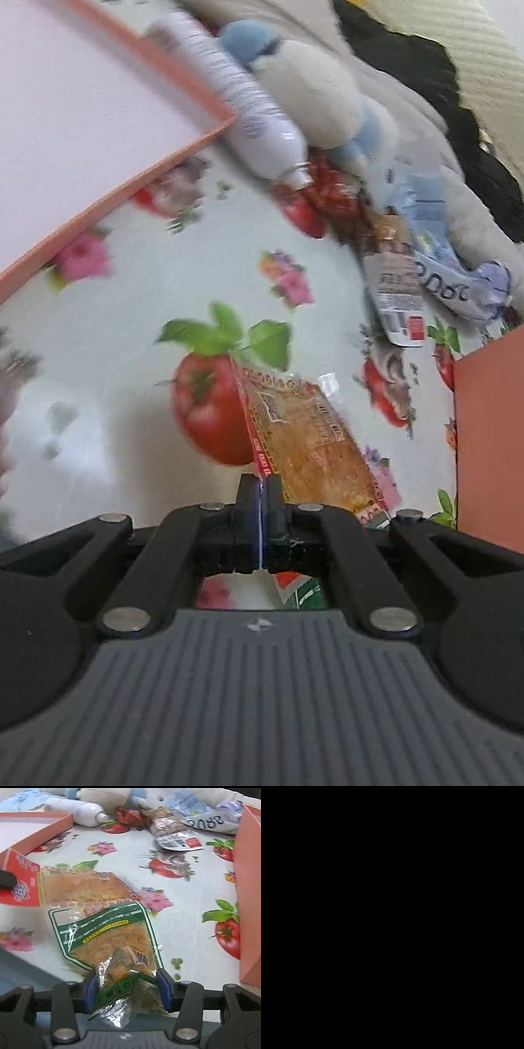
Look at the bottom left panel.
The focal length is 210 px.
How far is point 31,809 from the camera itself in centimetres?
58.9

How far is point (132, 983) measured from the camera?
5.40 inches

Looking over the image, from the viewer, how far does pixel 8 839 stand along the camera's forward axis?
16.33 inches

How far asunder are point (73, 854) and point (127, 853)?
0.324 ft

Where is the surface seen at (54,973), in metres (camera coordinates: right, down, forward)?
(-0.074, 0.053, 0.186)

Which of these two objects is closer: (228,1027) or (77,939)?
(228,1027)

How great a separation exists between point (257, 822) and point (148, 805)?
34.0 centimetres

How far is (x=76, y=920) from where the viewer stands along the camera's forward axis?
7.26 inches

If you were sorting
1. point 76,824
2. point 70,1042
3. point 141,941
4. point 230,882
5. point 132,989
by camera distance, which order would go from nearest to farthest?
point 70,1042 < point 132,989 < point 141,941 < point 230,882 < point 76,824

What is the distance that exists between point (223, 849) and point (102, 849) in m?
0.27

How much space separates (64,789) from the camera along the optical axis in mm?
692

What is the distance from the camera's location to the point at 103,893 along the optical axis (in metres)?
0.23

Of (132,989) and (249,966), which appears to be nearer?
(132,989)

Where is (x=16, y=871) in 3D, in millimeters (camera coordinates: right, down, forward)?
(-124, -52, 198)

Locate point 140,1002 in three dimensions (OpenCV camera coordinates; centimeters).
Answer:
(0.7, 5.9, 13.9)

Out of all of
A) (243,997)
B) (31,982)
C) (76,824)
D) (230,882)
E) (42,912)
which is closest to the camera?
(243,997)

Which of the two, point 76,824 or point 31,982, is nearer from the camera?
point 31,982

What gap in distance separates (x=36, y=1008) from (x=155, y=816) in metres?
0.45

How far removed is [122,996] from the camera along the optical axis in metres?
0.14

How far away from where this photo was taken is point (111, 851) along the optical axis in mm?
372

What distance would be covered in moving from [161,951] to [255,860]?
0.561 feet

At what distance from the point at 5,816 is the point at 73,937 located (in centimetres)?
58.3

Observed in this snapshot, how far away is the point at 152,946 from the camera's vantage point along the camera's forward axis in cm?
16.9
